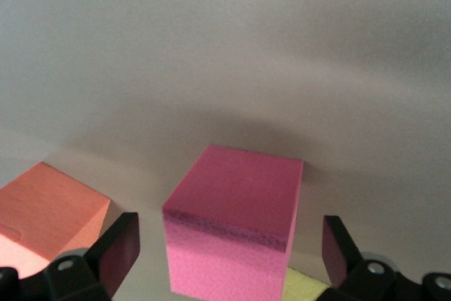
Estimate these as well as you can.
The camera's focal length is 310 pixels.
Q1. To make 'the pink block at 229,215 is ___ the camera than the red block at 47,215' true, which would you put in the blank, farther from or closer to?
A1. Closer to.

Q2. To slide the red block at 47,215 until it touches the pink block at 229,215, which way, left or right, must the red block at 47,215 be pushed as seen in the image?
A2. Right.

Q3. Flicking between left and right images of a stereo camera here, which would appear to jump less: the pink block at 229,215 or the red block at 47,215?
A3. The red block.

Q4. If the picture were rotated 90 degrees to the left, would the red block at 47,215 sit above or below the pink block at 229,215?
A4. Below.

